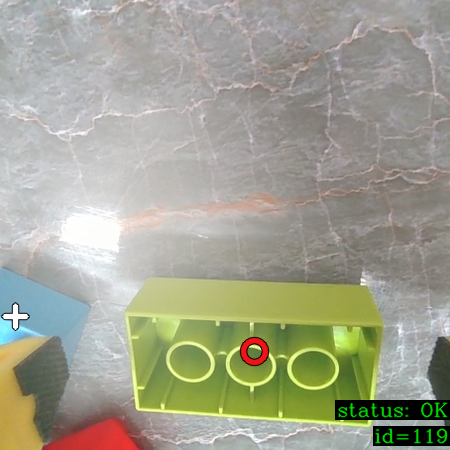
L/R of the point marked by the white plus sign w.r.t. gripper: Left
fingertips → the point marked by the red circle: 12 millimeters
